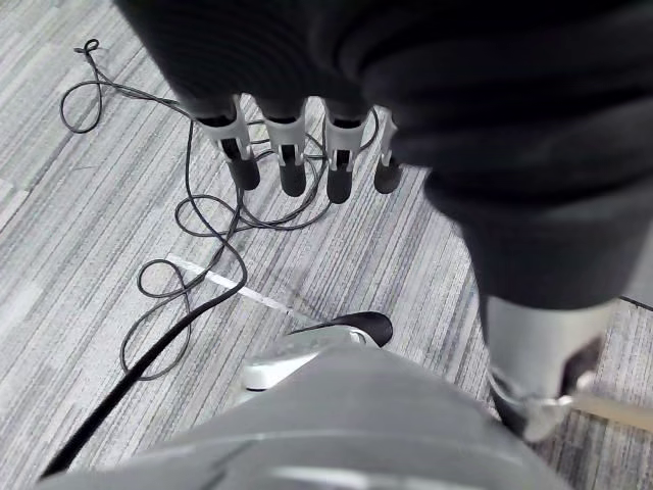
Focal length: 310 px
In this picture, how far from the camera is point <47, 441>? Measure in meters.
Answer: ~0.506 m
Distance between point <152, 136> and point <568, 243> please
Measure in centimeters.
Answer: ~78.4 cm
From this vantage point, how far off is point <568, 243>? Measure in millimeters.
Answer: ~74 mm
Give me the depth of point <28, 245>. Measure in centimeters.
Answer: ~59.8 cm
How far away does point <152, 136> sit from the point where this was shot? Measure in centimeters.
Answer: ~66.8 cm
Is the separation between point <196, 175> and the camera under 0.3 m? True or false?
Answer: false
